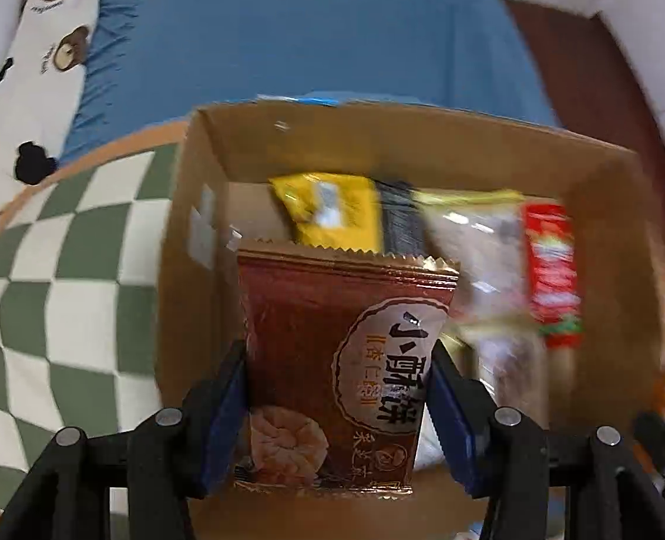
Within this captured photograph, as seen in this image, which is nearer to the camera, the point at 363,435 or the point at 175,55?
the point at 363,435

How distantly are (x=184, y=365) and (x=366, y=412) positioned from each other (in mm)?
113

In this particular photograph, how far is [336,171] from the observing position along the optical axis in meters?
0.255

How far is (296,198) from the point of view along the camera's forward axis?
240 mm

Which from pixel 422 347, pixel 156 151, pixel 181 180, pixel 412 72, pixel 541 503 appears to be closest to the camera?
pixel 541 503

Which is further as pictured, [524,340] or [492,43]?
[492,43]

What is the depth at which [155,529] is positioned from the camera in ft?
0.144

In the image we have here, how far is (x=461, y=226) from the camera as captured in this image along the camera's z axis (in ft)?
0.802

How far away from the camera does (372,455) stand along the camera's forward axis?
111 millimetres

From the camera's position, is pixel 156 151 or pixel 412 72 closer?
pixel 156 151

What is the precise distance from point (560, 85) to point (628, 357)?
1545 mm

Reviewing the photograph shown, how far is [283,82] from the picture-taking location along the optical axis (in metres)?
0.688

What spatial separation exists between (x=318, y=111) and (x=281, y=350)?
14.0cm

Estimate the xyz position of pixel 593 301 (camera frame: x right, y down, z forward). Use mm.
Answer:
(238, 31, 267)

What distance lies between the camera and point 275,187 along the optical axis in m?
0.247

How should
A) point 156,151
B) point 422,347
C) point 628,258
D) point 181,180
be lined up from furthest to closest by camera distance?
point 156,151 → point 628,258 → point 181,180 → point 422,347

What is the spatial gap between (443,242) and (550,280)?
11.8 cm

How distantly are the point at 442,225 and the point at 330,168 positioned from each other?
90 mm

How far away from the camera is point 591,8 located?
125.9 centimetres

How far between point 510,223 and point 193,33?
87.4 cm

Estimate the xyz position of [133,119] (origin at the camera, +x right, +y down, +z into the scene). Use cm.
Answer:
(-45.9, -34.0, 68.8)

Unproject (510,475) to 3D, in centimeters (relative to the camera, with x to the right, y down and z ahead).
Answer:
(3.5, 4.1, 5.7)

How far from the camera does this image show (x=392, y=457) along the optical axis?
11.1 centimetres
